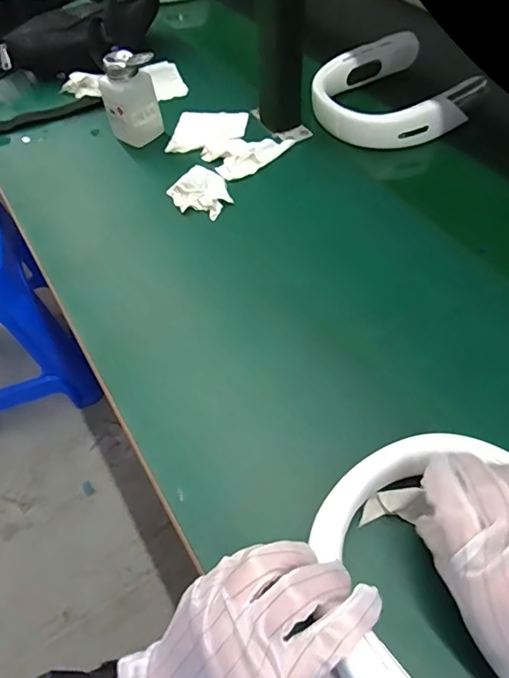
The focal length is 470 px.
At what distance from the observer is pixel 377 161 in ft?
2.176

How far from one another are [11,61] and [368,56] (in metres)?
0.546

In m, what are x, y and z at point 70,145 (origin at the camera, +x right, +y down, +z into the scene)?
(-0.255, -0.270, 0.662)

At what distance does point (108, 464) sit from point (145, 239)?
77.9 centimetres

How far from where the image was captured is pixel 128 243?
57.2cm

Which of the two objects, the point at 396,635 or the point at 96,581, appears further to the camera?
the point at 96,581

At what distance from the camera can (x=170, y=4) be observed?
96.7 centimetres

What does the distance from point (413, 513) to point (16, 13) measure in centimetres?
93.8

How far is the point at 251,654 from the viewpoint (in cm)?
24.5

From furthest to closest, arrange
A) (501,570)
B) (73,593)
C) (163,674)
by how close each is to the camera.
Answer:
(73,593)
(163,674)
(501,570)

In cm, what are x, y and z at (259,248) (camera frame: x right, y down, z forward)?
(0.6, -11.5, 59.7)

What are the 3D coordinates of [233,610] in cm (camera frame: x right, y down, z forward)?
(-1.1, 14.8, 25.6)

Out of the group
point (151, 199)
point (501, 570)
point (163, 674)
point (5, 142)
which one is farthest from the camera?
point (5, 142)

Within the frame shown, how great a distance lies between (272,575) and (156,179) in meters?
0.486

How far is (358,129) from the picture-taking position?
2.049 feet

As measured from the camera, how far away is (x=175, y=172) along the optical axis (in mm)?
605

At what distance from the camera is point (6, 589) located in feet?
3.344

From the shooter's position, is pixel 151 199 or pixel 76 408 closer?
pixel 151 199

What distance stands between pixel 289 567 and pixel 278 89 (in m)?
0.564

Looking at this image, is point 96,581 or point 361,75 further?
point 96,581

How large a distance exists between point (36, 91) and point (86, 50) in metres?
0.121

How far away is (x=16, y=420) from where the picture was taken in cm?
120.4

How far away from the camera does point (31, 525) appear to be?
1104 mm
